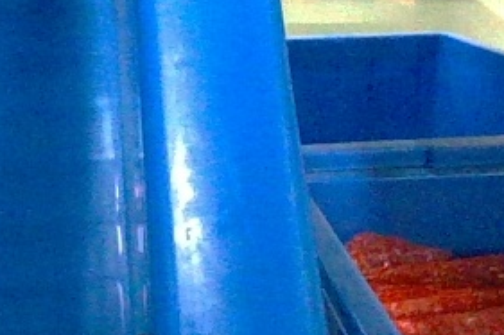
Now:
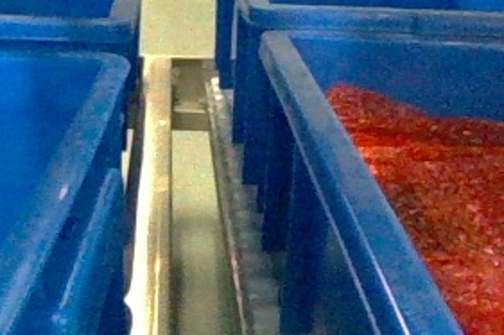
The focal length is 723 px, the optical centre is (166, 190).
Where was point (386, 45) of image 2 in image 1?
[402, 183]
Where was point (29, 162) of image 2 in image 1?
out of view
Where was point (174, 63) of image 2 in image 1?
hidden
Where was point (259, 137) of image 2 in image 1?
hidden
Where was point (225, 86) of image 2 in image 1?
hidden
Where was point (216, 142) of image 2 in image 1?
hidden
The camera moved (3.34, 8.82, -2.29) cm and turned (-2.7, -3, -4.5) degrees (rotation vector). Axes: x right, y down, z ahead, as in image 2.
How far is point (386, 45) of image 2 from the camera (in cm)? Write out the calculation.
Same point in image 1: (402, 183)
Lens distortion: small
Corrected for the turn = (402, 183) rotated by (2.7, 3, 4.5) degrees = (446, 169)
Parallax in y = 169 - 45 = 124 px
Pixels from centre = 169 - 190 = -21 px
Depth = (focal length * move down - pixels from centre * move ahead) / parallax = (723 * 8.82 - (-21) * (-2.29)) / 124 = (6376.86 - 48.09) / 124 = 6328.77 / 124 = 51.0 cm
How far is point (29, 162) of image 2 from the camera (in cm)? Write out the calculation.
Same point in image 1: out of view, so can't triangulate
Estimated depth ≈ 41.0 cm
